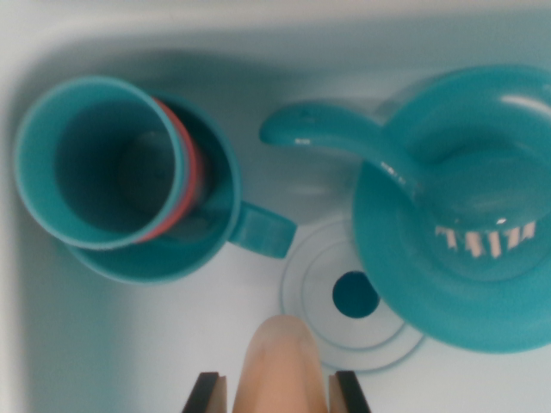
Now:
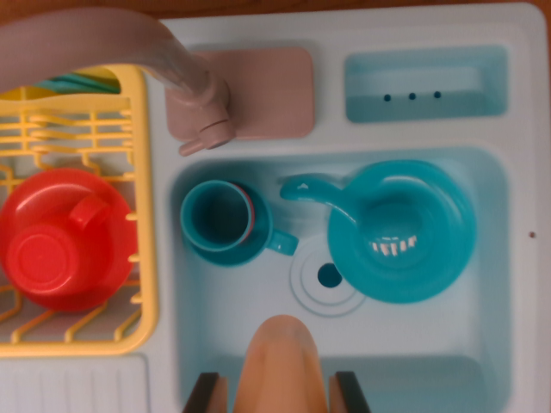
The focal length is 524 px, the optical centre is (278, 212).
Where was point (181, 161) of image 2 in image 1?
[24, 38]
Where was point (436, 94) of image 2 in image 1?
out of view
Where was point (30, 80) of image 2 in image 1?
out of view
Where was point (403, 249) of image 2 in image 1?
[511, 244]
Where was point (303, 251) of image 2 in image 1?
[306, 249]
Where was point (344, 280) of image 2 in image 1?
[384, 303]
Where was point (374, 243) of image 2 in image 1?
[448, 231]
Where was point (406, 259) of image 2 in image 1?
[509, 263]
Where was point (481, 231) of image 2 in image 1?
out of view
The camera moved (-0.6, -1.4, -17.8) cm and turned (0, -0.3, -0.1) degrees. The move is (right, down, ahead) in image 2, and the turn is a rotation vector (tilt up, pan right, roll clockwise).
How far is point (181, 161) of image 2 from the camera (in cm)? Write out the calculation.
Same point in image 1: (24, 38)
Lens distortion: small
Without the rotation = (24, 38) rotated by (0, 0.3, 0.1) degrees = (28, 38)
Parallax in x = 28 - 181 = -153 px
Pixels from centre = 28 - 278 = -250 px
Depth = (focal length · move right - pixels from centre · move ahead) / parallax = (524 · (-0.6) - (-250) · (-17.8)) / (-153) = (-314.4 - 4450) / (-153) = -4764.4 / (-153) = 31.1 cm
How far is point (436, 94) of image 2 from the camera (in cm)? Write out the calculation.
Same point in image 1: out of view, so can't triangulate
Depth by eye ≈ 34.6 cm
